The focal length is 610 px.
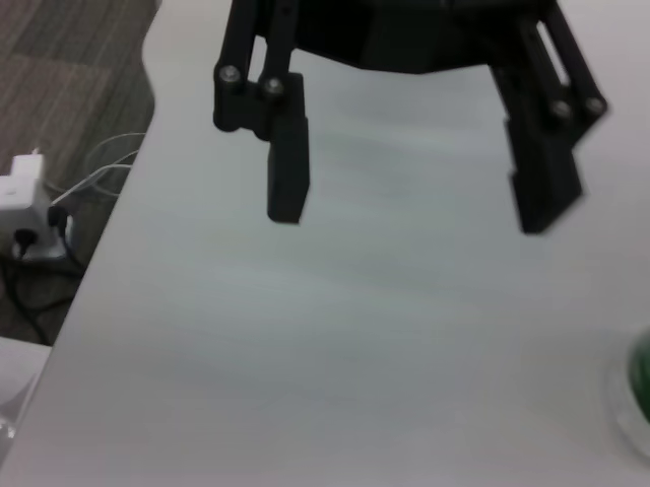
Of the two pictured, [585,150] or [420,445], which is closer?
[420,445]

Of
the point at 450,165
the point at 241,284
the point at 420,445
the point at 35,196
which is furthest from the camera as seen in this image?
the point at 35,196

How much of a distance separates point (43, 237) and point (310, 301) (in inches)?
39.34

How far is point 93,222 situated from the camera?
1226 mm

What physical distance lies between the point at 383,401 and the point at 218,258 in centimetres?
10.2

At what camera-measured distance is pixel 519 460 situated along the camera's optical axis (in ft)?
0.828

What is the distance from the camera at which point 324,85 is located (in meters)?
0.358

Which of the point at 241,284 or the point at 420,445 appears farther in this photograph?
the point at 241,284

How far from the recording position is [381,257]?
29.9 cm

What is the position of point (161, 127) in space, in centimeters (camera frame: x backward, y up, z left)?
(-33.6, 6.4, 9.2)

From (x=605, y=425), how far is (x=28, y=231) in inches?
42.60

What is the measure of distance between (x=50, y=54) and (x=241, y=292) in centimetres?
140.5

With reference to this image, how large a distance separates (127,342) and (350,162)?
14.5cm

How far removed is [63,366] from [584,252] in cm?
24.8

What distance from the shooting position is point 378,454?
25.0 centimetres

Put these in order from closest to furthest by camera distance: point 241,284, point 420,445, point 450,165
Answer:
point 420,445
point 241,284
point 450,165

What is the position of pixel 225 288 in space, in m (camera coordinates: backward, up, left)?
(-0.286, -0.020, 0.049)

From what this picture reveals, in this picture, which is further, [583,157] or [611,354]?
[583,157]

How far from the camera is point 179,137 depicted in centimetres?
33.3

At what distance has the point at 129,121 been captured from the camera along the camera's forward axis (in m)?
1.360

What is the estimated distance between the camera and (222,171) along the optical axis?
322 millimetres

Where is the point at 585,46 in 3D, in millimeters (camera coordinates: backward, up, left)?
(-387, 124, -158)

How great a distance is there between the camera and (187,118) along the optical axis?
34.0 centimetres
